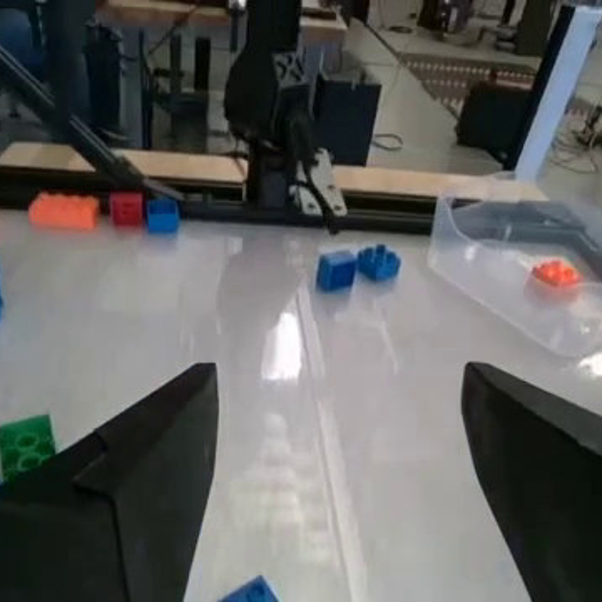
Q: How far ahead, along the approach direction, is the blue two-by-several brick near 336,270 from the gripper fingers, in cm? Leave out the unit.
A: 38.9
Q: Q: in the end effector's frame, how should the end effector translate to align with the green block, in cm? Leave out the unit. Positive means right and up.
A: -16.8, -13.8
Q: Robot self-check: advance 8.3 cm in gripper direction; still short of the green block? True or false?
A: true
Q: State the lateral offset of the blue two-by-several brick near 336,270 with respect to the gripper tips. (in cm) Leave out the unit. Use signs: + is right.
A: +4.1
